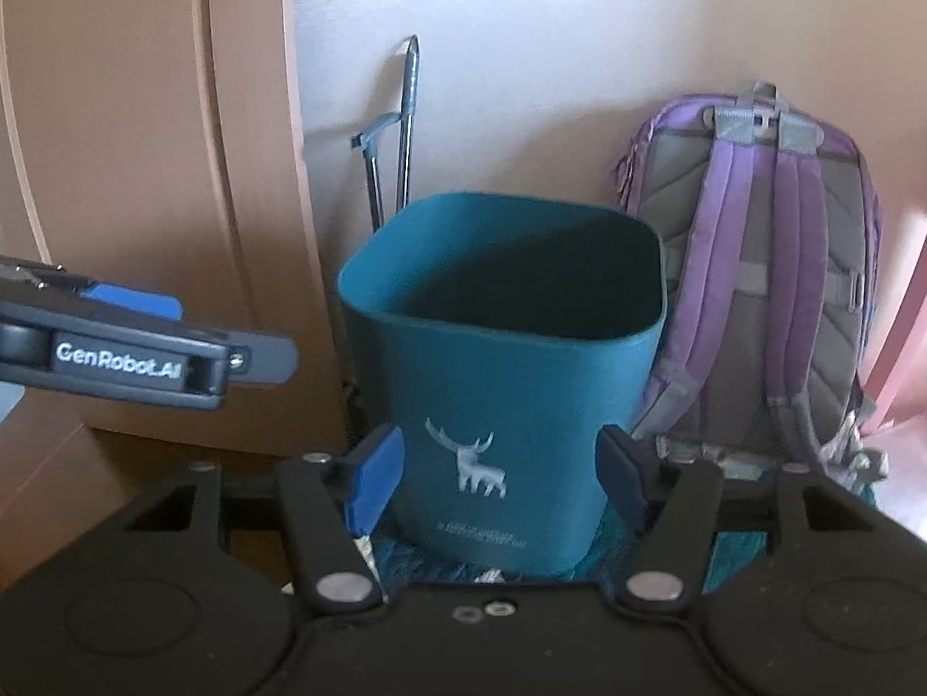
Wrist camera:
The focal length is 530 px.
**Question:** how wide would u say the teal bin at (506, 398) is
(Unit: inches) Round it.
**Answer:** 8 inches

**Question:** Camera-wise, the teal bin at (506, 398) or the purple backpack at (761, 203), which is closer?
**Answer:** the teal bin

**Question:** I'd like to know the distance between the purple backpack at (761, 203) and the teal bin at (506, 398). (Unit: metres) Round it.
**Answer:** 0.41 metres

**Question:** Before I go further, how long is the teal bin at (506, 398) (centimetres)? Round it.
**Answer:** 34 centimetres

